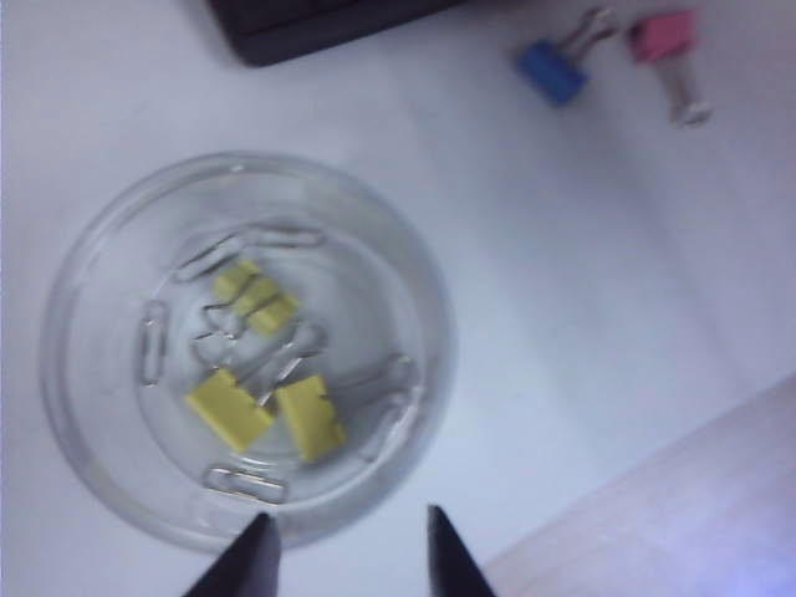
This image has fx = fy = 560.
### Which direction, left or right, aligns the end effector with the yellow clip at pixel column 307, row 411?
Left

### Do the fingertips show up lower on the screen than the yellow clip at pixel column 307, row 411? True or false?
True

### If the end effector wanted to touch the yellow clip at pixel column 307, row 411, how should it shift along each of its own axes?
Left 0.026 meters, down 0.046 meters, forward 0.083 meters

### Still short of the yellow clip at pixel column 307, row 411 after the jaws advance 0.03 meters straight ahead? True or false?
True

